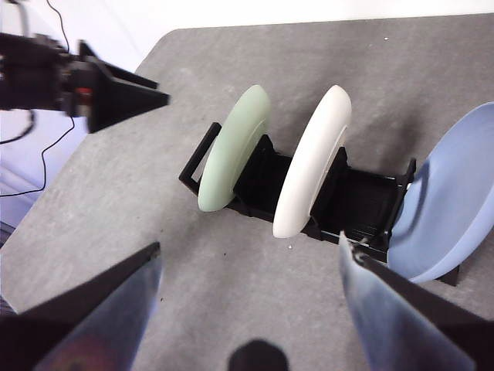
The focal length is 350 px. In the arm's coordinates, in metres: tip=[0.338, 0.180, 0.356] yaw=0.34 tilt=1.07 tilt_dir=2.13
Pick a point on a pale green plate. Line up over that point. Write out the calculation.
Pale green plate: pixel (245, 124)
Where the gripper would land: below the image
Error right in the image ≈ -0.073 m
Error up in the image ≈ 0.267 m
Image right, in the arm's axes = (cos(yaw), sin(yaw)) = (cos(0.34), sin(0.34)) = (0.943, 0.333)
Image up, in the arm's axes = (-sin(yaw), cos(yaw)) = (-0.333, 0.943)
Move = error right × image right + error up × image up = -0.073 × (0.943, 0.333) + 0.267 × (-0.333, 0.943) = (-0.158, 0.227) m
New position = tip + move = (0.338, 0.180) + (-0.158, 0.227) = (0.180, 0.407) m
Distance to move = √((-0.158)² + 0.227²) = 0.277 m
Lined up already (within 0.02 m)? 0.277 ≥ 0.02, so no
